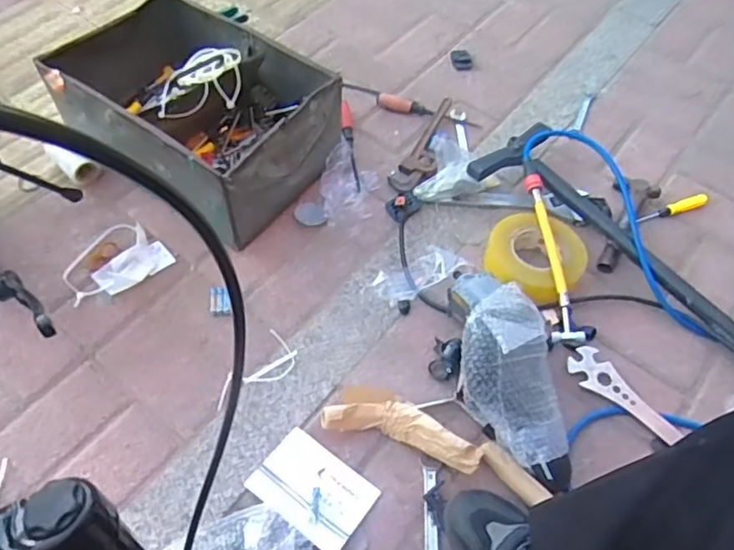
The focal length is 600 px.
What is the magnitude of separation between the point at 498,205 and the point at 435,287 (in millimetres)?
224

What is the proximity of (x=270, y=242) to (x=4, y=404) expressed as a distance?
434 mm

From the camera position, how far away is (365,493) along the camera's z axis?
0.763 m

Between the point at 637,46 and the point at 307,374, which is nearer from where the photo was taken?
the point at 307,374

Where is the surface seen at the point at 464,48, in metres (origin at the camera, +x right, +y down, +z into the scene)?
(0.197, -0.457, 1.216)

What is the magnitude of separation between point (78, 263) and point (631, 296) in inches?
33.83

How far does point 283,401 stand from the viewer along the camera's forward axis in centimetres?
82.9

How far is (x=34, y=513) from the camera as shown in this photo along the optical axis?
9.44 inches

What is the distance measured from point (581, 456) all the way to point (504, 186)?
1.556 ft

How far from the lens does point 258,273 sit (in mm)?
929

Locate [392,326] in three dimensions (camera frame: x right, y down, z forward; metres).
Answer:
(0.038, 0.078, 0.895)

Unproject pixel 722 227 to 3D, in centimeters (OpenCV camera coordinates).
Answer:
(59.2, -7.9, 99.9)

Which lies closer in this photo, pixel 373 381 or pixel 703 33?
pixel 373 381

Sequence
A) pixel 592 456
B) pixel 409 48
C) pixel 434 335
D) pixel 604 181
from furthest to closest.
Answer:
pixel 409 48 > pixel 604 181 > pixel 434 335 > pixel 592 456

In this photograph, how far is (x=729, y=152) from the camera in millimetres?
1128

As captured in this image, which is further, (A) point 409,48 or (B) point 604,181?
(A) point 409,48

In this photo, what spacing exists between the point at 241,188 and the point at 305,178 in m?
0.138

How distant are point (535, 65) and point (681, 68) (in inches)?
11.32

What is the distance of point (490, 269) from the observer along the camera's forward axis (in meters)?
0.934

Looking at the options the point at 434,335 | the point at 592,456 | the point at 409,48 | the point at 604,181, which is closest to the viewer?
the point at 592,456

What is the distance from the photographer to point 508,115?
1.152 metres

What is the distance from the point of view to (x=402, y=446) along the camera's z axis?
0.797 m

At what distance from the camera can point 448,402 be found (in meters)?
0.830
